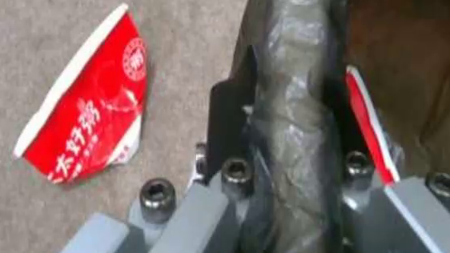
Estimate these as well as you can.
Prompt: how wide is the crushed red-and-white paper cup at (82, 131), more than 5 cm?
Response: Yes

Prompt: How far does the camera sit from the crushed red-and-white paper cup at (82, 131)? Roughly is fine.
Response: About 43 cm

